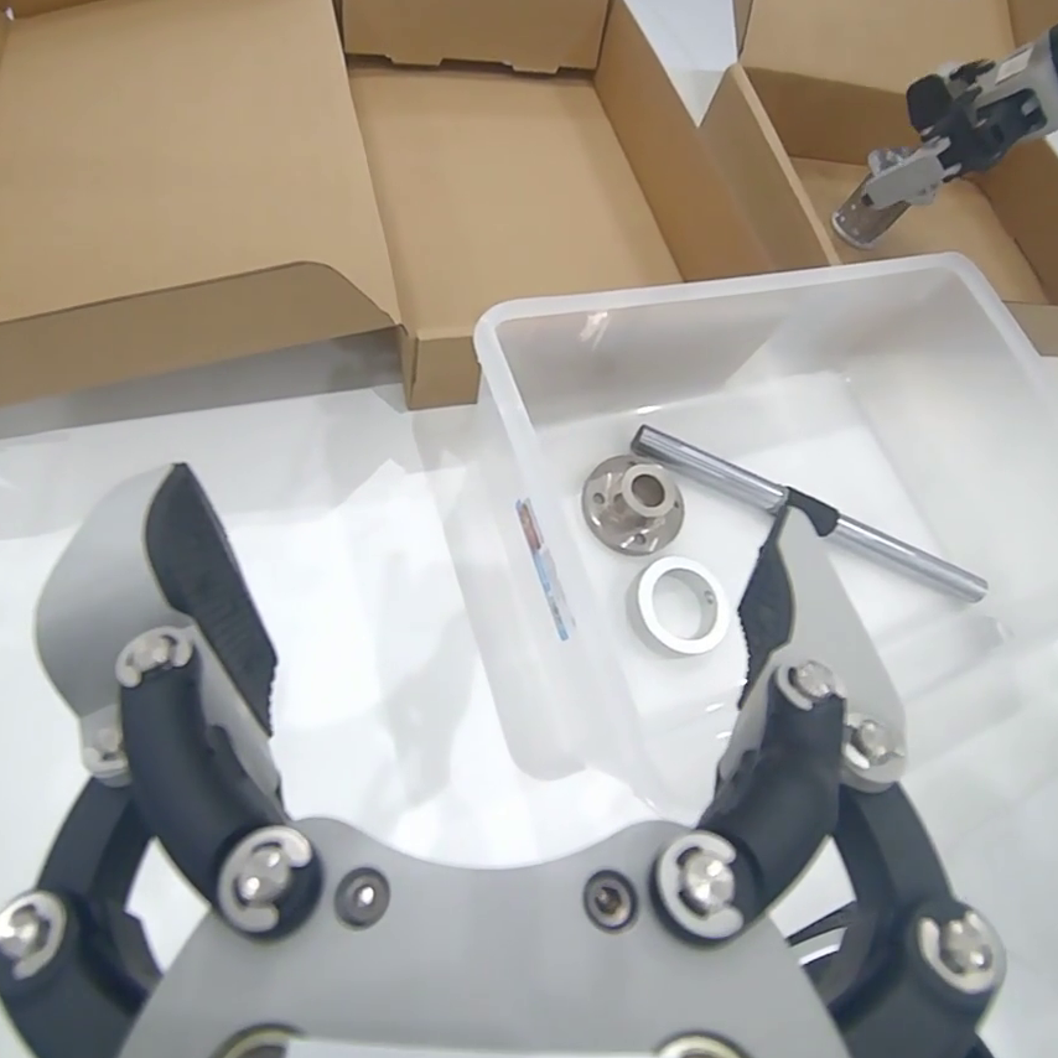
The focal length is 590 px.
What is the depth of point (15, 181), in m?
0.30
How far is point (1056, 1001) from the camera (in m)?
0.52
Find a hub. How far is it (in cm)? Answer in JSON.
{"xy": [632, 502], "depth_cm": 30.4}
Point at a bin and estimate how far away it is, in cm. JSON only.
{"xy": [916, 276], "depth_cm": 31.7}
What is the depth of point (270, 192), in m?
0.29
